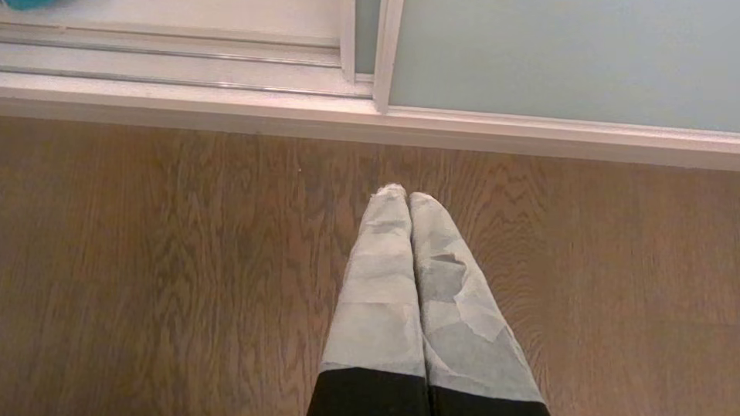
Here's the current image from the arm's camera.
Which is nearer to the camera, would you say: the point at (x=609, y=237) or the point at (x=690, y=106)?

The point at (x=690, y=106).

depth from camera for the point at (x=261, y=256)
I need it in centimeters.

Roughly 67 cm.

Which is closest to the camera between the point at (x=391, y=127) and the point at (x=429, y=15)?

The point at (x=429, y=15).

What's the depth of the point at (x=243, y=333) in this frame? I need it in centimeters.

Roughly 64 cm.

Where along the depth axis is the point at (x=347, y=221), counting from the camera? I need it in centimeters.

Roughly 70 cm.

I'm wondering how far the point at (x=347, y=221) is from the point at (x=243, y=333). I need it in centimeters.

Roughly 21 cm.

